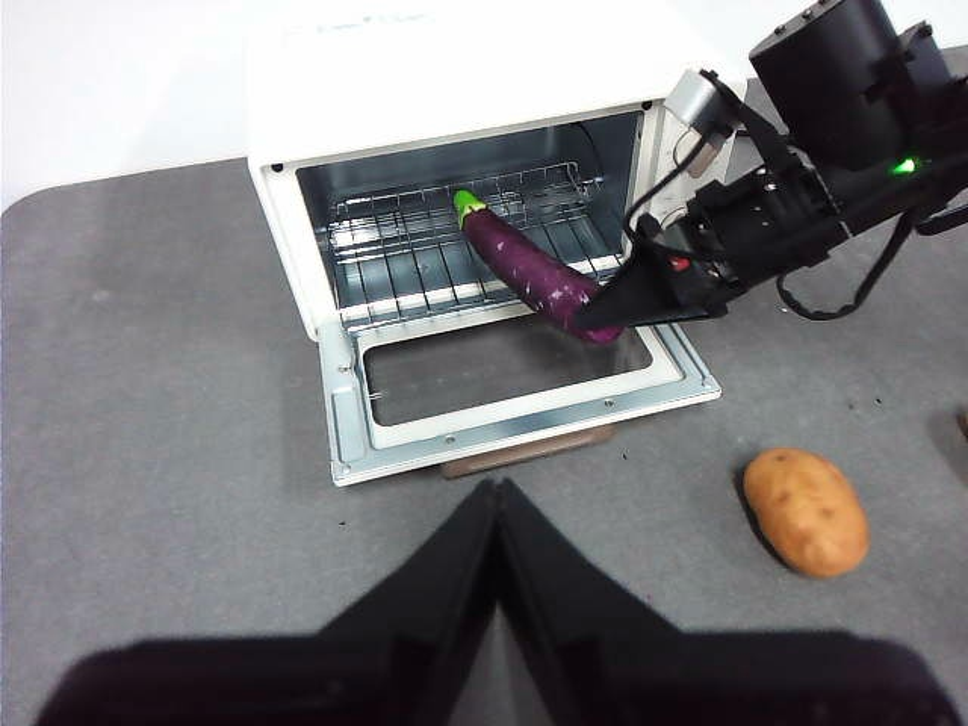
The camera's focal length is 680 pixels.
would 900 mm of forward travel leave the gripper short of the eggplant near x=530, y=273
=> no
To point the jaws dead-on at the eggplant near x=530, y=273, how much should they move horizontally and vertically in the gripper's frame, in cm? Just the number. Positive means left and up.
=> -2.4, -4.3
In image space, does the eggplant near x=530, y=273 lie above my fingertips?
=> yes
